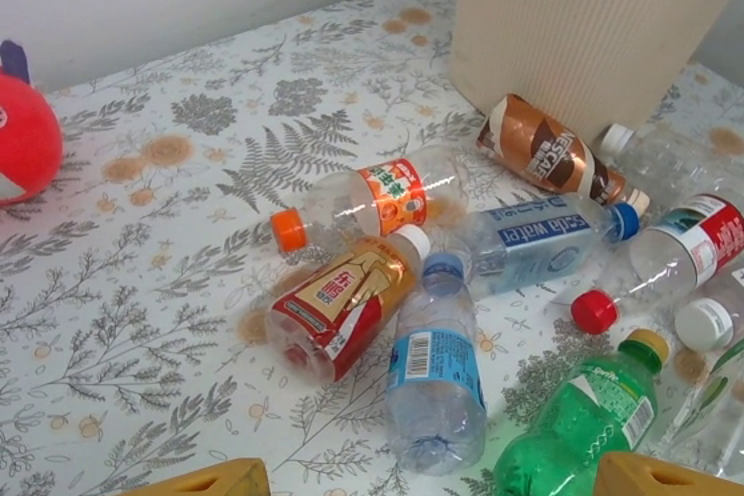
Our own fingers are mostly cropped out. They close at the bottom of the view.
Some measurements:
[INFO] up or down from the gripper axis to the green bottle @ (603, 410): down
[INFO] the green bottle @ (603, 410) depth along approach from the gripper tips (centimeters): 18.3
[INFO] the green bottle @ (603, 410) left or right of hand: right
